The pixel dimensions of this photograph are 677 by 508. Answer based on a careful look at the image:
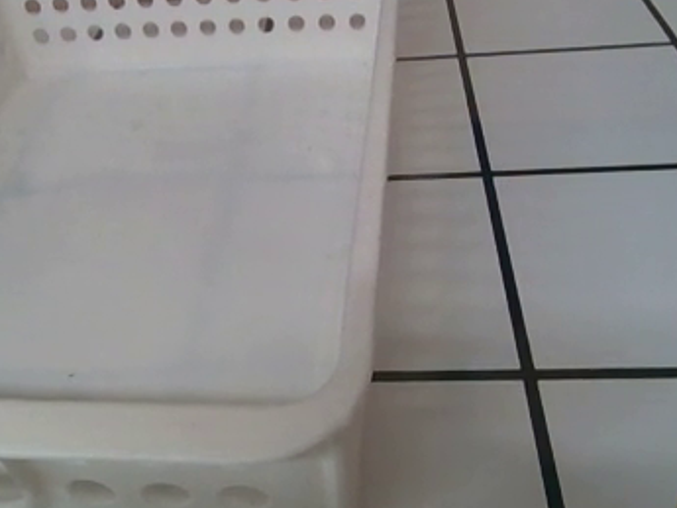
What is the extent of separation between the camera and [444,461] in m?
0.209

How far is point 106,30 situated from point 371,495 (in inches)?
10.81

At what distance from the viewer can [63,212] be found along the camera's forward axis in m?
0.298

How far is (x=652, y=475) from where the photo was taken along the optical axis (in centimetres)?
20.3

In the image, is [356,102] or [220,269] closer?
[220,269]

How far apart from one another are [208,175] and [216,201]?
1.9 centimetres

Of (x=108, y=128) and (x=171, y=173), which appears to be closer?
(x=171, y=173)

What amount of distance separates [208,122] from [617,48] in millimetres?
197

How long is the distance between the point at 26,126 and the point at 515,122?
22.1 centimetres

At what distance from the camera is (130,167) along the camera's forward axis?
31.9 centimetres

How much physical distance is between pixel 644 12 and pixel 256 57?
20.0 cm

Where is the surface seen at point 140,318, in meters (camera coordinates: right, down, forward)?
(-0.065, 0.021, 0.252)

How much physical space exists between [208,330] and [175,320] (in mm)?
13

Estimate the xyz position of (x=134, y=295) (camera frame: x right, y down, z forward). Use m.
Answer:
(-0.070, 0.014, 0.260)

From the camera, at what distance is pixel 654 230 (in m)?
0.274

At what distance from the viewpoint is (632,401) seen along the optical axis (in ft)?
0.724

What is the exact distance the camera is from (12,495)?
0.135m

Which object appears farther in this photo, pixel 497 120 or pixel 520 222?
pixel 497 120

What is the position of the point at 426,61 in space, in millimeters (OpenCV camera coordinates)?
(42, -94, 379)

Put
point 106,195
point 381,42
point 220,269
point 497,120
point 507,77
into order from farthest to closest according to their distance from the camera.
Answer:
1. point 507,77
2. point 497,120
3. point 106,195
4. point 220,269
5. point 381,42

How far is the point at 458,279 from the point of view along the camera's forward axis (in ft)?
0.857

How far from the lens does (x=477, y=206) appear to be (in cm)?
29.0

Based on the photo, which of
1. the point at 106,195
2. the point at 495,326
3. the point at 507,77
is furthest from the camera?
the point at 507,77
